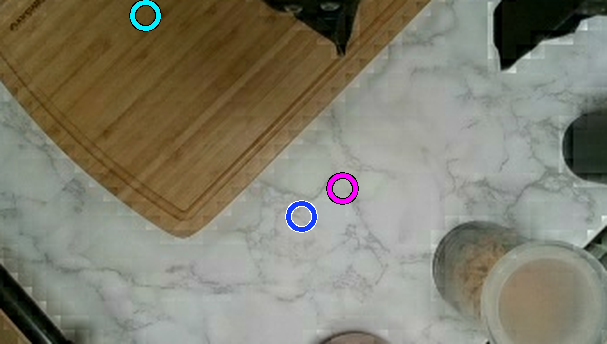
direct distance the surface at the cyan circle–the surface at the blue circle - 24.1 cm
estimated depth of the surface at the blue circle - 54.2 cm
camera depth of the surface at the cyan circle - 51.0 cm
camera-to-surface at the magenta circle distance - 54.1 cm
